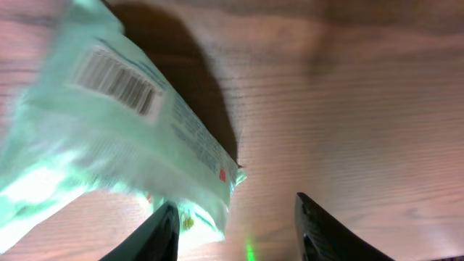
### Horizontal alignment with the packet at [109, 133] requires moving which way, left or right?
left

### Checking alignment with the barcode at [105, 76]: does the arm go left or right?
left

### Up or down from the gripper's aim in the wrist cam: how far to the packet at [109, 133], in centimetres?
up: 3.7

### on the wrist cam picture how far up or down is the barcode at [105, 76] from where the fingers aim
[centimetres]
up: 5.4

